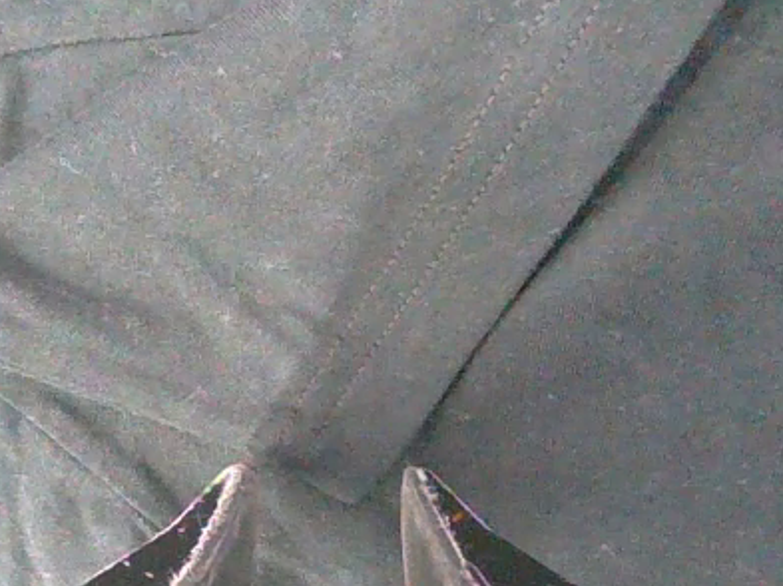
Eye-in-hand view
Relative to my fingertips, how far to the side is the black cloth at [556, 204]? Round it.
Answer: Right 4 cm
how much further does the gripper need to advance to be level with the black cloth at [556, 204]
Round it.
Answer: Roughly 3 cm
